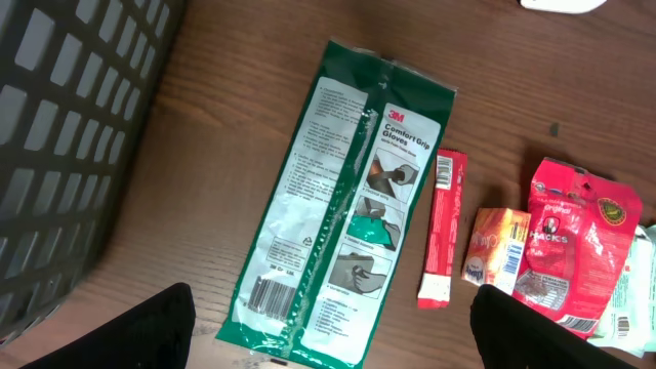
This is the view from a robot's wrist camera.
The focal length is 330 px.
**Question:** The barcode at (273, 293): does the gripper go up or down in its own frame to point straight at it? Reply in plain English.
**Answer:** In the gripper's frame, pointing straight at the barcode at (273, 293) requires the gripper to move down.

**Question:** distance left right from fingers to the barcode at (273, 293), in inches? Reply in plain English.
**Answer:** The horizontal offset in the image from the tool tip to the barcode at (273, 293) is 2.0 inches left.

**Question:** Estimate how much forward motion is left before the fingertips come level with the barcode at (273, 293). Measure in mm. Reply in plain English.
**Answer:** Projected onto the approach axis, the distance from the fingertips to the barcode at (273, 293) comes to 155 millimetres.

